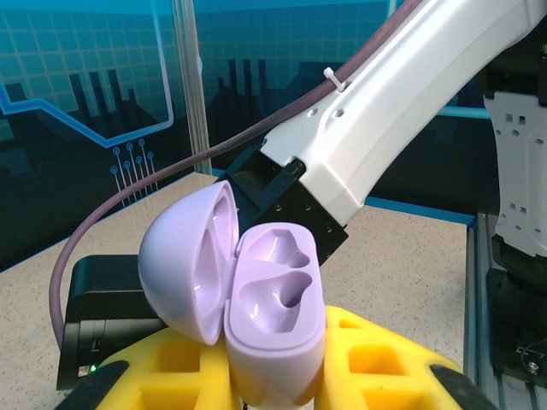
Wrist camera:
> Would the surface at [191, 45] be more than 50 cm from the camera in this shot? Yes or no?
Yes.
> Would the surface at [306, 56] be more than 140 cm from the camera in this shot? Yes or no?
No.
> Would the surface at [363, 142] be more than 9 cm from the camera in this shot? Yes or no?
Yes.
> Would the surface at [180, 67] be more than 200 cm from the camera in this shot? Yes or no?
No.
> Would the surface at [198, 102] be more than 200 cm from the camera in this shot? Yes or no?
No.
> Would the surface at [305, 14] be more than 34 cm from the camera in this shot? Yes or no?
Yes.
